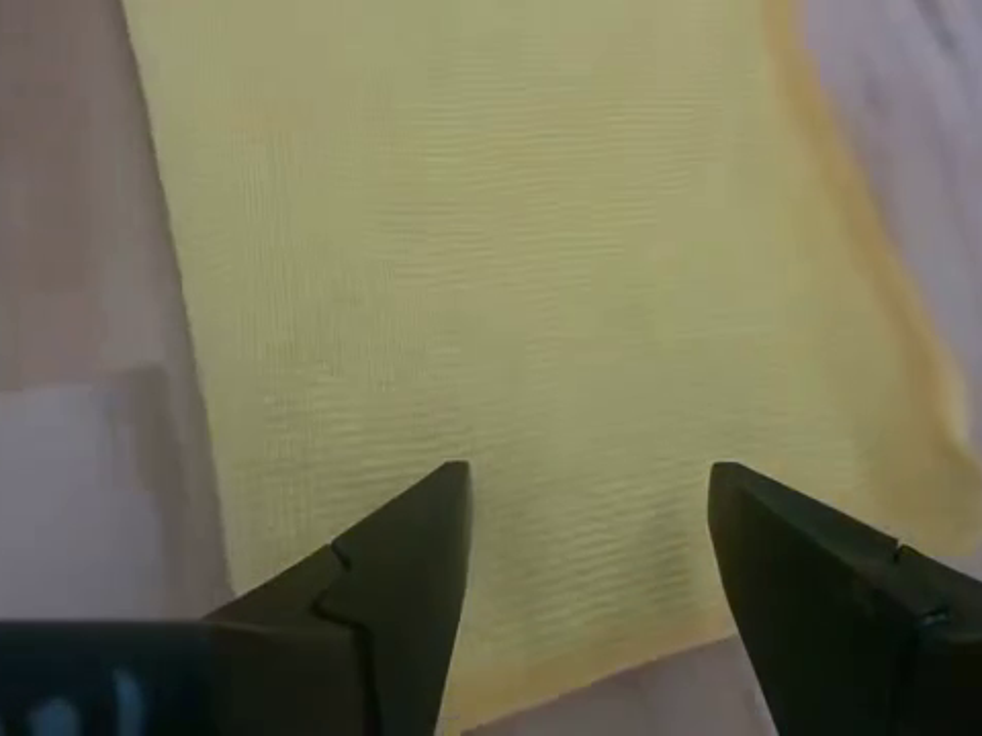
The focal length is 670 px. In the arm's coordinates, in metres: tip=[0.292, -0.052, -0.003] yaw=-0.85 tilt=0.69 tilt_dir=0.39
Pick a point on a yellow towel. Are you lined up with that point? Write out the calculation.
Yellow towel: at (541, 274)
Where the gripper would land if it went straight down: (563, 494)
Offset right in the picture ~ -0.004 m
Offset up in the picture ~ 0.044 m
Picture right, in the arm's axes = (cos(yaw), sin(yaw)) = (cos(-0.85), sin(-0.85)) = (0.660, -0.751)
Picture up, in the arm's axes = (-sin(yaw), cos(yaw)) = (0.751, 0.660)
Move = offset right * picture right + offset up * picture up = -0.004 * (0.660, -0.751) + 0.044 * (0.751, 0.660) = (0.030, 0.032) m
New position = tip + move = (0.292, -0.052) + (0.030, 0.032) = (0.322, -0.020) m
Distance to move = sqrt(0.030**2 + 0.032**2) = 0.044 m
Lined up (within 0.02 m)? 0.044 >= 0.02, so no
